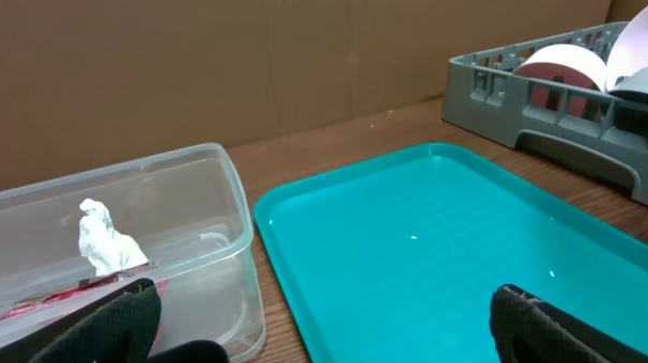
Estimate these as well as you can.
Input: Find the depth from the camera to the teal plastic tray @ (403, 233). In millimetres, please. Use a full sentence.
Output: The estimated depth of the teal plastic tray @ (403, 233) from the camera is 364mm.
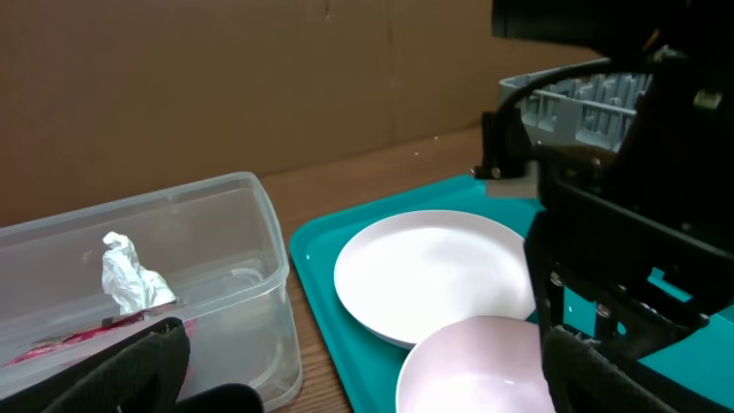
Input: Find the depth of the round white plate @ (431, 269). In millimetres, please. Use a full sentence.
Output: The estimated depth of the round white plate @ (431, 269) from the camera is 361mm.
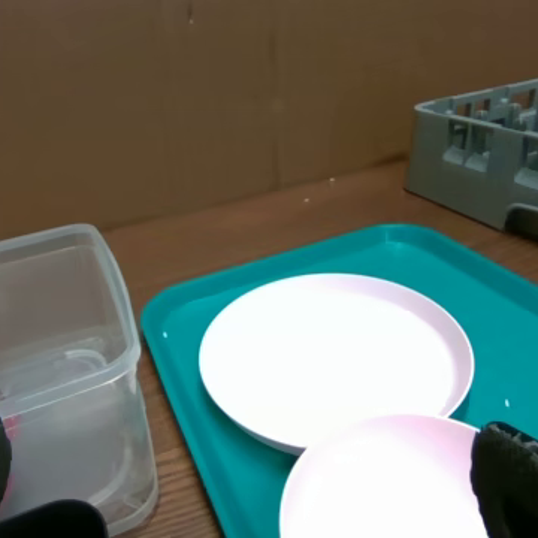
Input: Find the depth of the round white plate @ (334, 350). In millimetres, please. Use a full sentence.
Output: The estimated depth of the round white plate @ (334, 350) from the camera is 360mm.
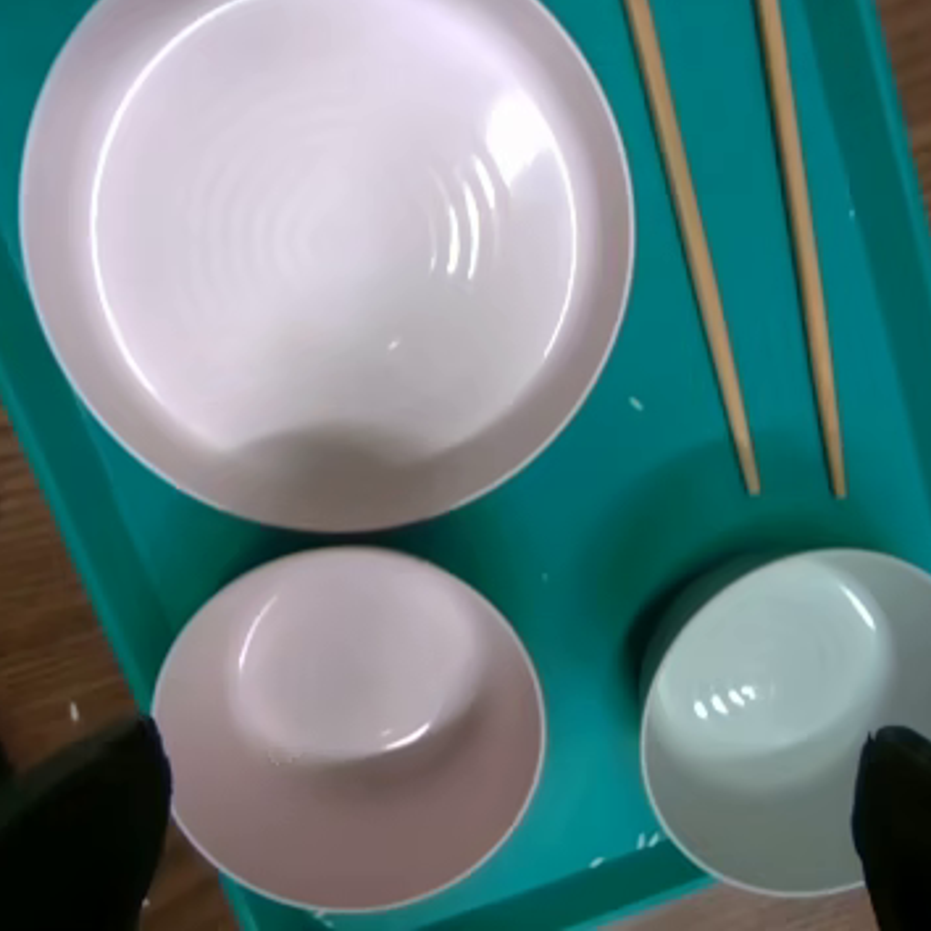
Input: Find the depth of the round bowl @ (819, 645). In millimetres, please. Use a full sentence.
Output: The estimated depth of the round bowl @ (819, 645) from the camera is 313mm.
